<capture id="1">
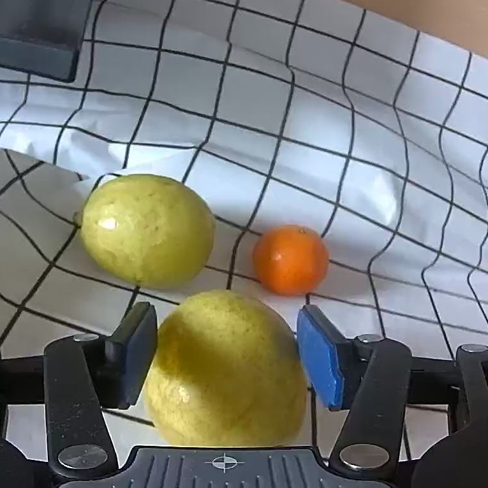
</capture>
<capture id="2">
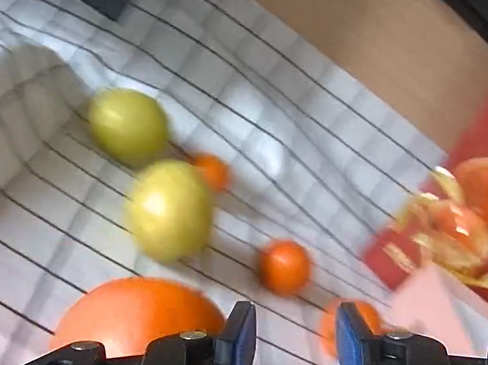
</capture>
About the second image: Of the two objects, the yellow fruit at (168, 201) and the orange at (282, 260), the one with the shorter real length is the orange.
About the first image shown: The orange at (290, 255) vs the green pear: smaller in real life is the orange.
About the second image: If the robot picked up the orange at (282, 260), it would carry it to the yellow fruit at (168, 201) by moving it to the left in the frame.
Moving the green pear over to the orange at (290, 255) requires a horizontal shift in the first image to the right.
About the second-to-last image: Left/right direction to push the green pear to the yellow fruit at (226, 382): right.
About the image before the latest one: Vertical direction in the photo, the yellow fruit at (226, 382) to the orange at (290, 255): up.
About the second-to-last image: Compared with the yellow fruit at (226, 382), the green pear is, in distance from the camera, farther.
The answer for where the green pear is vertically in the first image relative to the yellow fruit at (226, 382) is up.
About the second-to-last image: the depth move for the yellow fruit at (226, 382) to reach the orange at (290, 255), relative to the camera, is farther
